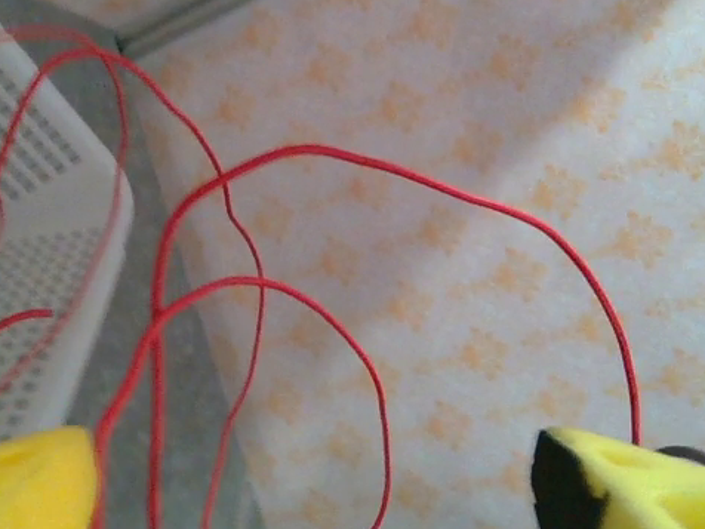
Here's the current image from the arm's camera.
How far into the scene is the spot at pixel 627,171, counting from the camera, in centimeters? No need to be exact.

roughly 59 centimeters

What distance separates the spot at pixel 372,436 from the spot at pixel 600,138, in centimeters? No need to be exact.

roughly 41 centimeters

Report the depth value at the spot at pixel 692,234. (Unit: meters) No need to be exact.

roughly 0.58 meters

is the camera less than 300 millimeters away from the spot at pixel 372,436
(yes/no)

no

